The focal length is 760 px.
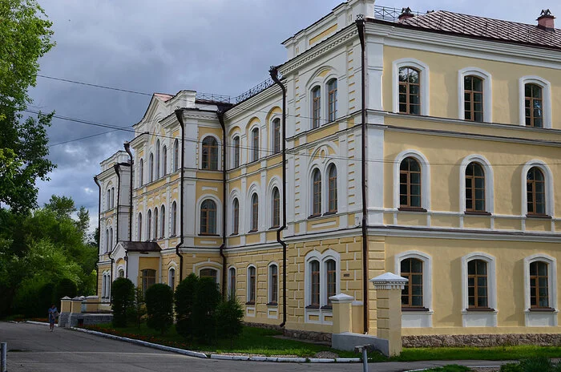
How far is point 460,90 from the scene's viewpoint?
27156 millimetres

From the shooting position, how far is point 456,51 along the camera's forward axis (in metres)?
27.2

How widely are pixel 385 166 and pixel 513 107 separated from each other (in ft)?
19.1

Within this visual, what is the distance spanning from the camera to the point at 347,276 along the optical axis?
26109 millimetres

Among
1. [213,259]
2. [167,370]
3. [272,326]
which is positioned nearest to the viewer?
[167,370]

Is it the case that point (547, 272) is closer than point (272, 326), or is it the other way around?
point (547, 272)

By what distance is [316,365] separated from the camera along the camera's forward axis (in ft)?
67.6

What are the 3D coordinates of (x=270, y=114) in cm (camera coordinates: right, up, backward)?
(-46, 333, -3522)

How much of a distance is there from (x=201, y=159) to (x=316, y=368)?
71.0 feet

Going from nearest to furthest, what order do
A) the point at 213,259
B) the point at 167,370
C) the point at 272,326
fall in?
the point at 167,370 → the point at 272,326 → the point at 213,259

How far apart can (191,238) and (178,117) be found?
249 inches

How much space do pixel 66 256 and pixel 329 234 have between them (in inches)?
1799

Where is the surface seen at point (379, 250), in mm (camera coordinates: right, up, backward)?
(3283, -2140, -25188)

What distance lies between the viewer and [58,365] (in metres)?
19.5

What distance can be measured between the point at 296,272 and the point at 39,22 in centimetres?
1309

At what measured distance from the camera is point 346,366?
20312 mm

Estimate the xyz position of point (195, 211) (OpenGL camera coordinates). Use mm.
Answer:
(-4405, -1315, -39562)

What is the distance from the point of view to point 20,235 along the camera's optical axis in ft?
216

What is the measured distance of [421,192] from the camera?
86.0 feet

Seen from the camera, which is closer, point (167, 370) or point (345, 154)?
point (167, 370)

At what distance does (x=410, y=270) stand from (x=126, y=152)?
32633 mm

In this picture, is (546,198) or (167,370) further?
(546,198)

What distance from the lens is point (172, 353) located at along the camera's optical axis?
953 inches
